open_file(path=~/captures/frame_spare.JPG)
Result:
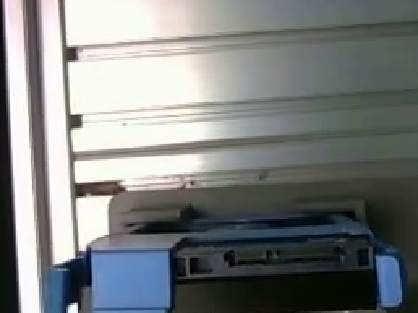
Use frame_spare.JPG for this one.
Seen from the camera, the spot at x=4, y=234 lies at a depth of 124.5 cm.
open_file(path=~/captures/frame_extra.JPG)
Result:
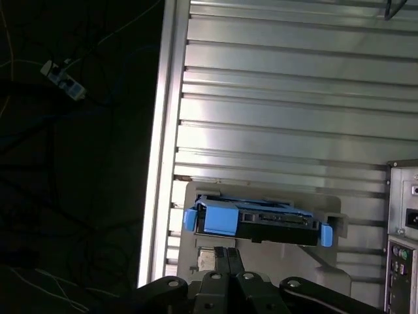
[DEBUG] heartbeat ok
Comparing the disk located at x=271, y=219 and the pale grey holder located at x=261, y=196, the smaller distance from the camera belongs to the disk.
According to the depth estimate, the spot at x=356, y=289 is 35.8 cm from the camera.
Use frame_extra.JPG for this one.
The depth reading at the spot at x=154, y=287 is 10.2 cm.
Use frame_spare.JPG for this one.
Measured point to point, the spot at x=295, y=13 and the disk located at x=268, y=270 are 19.8 cm apart.
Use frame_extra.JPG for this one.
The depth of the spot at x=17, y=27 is 123.2 cm.
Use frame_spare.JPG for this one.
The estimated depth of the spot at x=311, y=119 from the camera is 36.7 cm.
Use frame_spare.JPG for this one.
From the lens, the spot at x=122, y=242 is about 23.5 cm away.
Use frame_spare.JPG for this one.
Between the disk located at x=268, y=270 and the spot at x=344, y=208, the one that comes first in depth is the disk located at x=268, y=270.
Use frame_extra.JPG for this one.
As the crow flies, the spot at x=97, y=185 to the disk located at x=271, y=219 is 115.3 cm.
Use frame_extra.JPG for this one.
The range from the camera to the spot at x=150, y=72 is 123.7 cm.
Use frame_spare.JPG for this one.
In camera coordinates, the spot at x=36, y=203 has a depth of 38.2 cm.
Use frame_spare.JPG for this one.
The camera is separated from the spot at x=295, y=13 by 36.8 cm.
